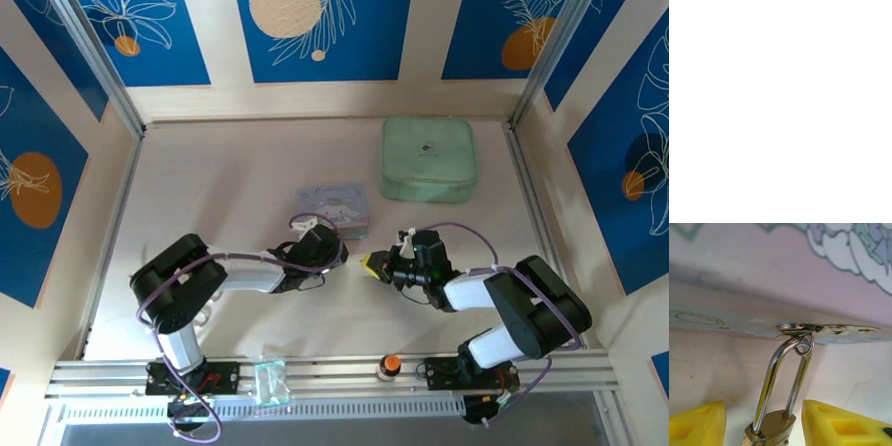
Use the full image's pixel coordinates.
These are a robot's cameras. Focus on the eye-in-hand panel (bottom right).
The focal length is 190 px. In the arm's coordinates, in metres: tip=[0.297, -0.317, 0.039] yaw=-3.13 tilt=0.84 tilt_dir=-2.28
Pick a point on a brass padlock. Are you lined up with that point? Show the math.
Brass padlock: at (769, 434)
Where the gripper would land if it went straight down: (745, 402)
Error right in the picture ≈ -0.001 m
Error up in the picture ≈ -0.010 m
Picture right, in the arm's axes = (cos(yaw), sin(yaw)) = (cos(-3.13), sin(-3.13)) = (-1.000, -0.012)
Picture up, in the arm's axes = (-sin(yaw), cos(yaw)) = (0.012, -1.000)
Move = error right * picture right + error up * picture up = -0.001 * (-1.000, -0.012) + (-0.010) * (0.012, -1.000) = (0.001, 0.010) m
New position = tip + move = (0.297, -0.317) + (0.001, 0.010) = (0.298, -0.307) m
Length of the move = sqrt(0.001^2 + 0.010^2) = 0.010 m
Lined up (within 0.02 m)? 0.010 < 0.02, so yes
